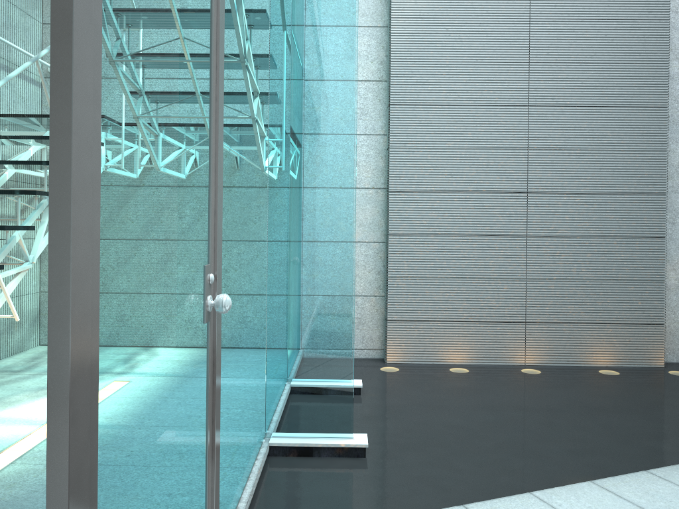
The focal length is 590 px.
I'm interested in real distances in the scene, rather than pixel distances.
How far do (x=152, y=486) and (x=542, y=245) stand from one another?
3649mm

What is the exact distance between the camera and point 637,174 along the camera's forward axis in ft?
13.8

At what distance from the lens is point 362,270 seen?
4.41m

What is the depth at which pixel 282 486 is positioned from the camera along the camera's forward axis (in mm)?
2180

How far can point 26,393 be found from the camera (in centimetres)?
316

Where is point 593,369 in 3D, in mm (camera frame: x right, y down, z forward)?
(1779, 950, 4123)

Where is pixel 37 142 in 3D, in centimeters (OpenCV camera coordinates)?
(-163, -50, 317)

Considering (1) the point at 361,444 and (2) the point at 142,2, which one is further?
(1) the point at 361,444

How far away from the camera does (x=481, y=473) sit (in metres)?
2.32

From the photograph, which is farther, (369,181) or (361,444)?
(369,181)

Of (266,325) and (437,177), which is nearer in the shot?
(266,325)

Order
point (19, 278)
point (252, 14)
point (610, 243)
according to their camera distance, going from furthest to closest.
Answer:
point (610, 243)
point (19, 278)
point (252, 14)

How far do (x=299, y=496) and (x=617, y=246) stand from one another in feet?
10.2

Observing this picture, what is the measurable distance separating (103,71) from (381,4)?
3.92 meters

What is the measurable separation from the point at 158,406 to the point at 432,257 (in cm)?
328

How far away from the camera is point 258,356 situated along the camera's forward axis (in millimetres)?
2322

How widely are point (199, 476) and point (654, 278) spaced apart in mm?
3818

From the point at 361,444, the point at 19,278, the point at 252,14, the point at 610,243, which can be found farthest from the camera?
the point at 610,243

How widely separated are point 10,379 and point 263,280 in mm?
2018

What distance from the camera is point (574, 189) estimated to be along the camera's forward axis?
13.8ft

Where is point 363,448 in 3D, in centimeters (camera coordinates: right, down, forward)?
(10, 90, 247)

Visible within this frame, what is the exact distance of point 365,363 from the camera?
4227 millimetres

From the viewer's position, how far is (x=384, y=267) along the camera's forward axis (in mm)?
4406
